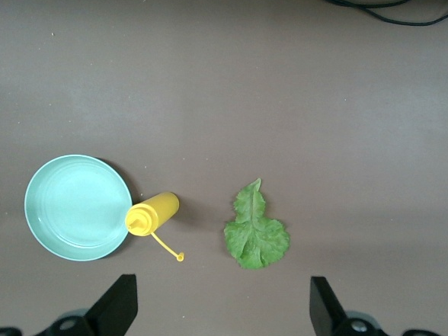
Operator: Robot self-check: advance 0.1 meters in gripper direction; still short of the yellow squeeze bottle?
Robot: Yep.
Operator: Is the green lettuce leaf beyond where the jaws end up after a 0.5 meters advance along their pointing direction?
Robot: Nope.
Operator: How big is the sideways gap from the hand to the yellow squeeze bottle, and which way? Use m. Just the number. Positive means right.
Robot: -0.119
